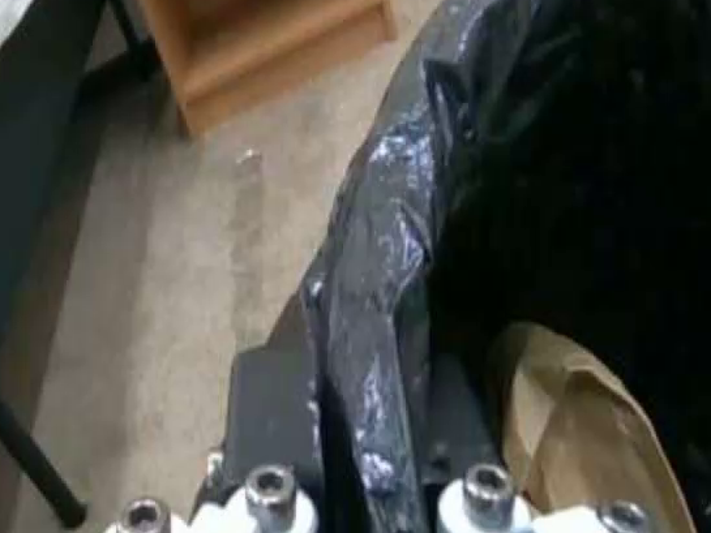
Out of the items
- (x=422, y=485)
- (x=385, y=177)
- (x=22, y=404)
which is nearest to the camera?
(x=422, y=485)

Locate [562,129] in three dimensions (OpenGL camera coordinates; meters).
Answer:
(0.053, 0.026, -0.178)

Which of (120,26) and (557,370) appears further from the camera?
(120,26)

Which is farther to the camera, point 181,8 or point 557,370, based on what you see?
point 181,8

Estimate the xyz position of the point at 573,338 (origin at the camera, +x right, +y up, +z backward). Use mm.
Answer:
(72, -18, -224)

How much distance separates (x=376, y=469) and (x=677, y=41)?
0.417 feet

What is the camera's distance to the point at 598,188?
0.644 ft

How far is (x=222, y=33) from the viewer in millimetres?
1276

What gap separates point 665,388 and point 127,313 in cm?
82.6

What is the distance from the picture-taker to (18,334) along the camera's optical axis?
0.98 metres

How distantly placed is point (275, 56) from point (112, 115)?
18.06 inches

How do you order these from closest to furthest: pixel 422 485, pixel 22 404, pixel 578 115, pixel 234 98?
pixel 422 485 < pixel 578 115 < pixel 22 404 < pixel 234 98

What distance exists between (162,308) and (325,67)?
0.47 metres

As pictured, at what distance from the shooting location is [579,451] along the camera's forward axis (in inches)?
8.19

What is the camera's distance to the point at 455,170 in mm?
127

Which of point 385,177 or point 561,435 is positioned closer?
point 385,177

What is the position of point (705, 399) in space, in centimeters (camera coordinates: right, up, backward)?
(11.8, -3.5, -23.1)

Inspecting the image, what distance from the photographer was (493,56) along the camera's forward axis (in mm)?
133

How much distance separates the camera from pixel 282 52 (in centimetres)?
115.6

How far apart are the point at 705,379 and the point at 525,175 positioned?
0.325ft

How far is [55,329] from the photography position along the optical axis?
0.96m

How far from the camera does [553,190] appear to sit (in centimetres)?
19.0

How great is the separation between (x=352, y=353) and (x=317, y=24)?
1094 mm
